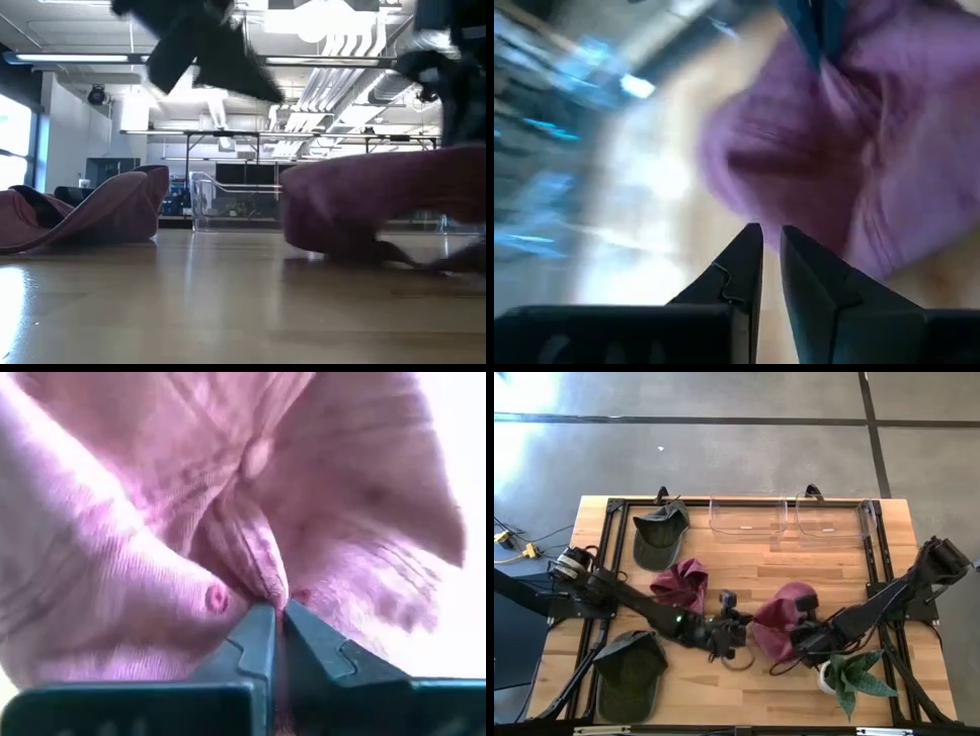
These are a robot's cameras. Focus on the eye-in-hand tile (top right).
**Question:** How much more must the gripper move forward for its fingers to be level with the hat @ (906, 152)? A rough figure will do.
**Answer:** 9 cm

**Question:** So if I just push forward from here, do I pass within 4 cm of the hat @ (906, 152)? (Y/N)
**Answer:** N

